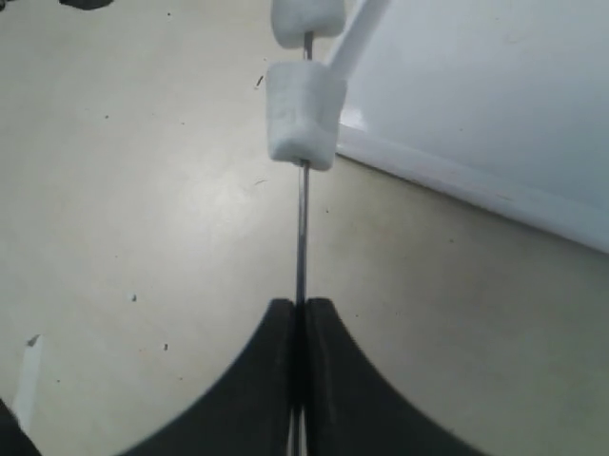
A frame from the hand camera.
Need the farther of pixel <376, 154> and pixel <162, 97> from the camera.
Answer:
pixel <162, 97>
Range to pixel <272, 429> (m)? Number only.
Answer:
0.064
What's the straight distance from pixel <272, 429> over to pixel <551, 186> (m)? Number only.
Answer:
0.206
